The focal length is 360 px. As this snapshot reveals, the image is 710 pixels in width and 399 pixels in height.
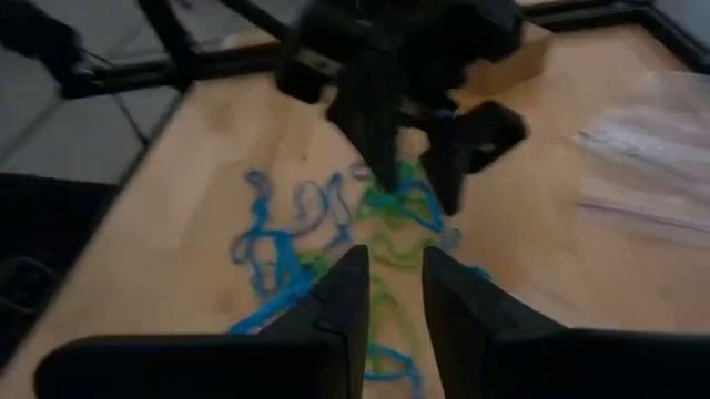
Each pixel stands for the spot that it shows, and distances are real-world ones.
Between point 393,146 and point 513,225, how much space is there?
7.23 inches

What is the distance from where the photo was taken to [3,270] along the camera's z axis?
33.5 cm

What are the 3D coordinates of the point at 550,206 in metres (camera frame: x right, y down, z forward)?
(0.183, 0.006, 0.342)

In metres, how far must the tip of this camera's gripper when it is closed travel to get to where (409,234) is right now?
0.242

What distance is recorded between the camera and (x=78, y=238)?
1.380 ft

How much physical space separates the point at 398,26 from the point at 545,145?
0.807ft

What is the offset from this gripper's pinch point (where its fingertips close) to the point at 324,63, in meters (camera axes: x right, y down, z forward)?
(-0.032, -0.105, 0.118)

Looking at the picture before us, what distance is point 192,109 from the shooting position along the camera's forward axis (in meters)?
0.589

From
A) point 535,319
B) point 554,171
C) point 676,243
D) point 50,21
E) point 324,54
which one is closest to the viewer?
point 535,319

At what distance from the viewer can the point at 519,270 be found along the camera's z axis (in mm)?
304

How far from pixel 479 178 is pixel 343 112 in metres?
0.200

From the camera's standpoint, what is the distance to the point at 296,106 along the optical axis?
1.767 ft

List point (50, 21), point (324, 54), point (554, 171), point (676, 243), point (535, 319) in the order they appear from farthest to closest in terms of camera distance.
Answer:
point (50, 21)
point (554, 171)
point (676, 243)
point (324, 54)
point (535, 319)

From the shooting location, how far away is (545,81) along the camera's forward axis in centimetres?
47.4

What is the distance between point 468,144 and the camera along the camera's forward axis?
0.246 meters

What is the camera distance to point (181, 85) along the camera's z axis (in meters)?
0.651

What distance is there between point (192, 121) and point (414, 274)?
1.439ft

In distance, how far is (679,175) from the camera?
1.100 feet

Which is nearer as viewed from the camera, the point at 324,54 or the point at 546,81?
the point at 324,54

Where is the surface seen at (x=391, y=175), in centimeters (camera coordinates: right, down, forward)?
(1.8, -1.4, 20.4)

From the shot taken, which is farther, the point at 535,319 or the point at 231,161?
the point at 231,161

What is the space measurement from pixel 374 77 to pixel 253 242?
0.231m

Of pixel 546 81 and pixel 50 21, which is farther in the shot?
pixel 50 21

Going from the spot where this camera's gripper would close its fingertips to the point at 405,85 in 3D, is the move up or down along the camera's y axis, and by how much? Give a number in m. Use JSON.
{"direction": "up", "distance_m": 0.096}

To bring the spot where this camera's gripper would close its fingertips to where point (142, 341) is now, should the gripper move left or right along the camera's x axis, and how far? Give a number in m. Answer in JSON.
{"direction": "left", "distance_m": 0.033}

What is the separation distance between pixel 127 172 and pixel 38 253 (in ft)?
0.547

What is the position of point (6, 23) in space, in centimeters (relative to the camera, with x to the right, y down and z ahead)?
(-57.4, -28.9, 58.4)
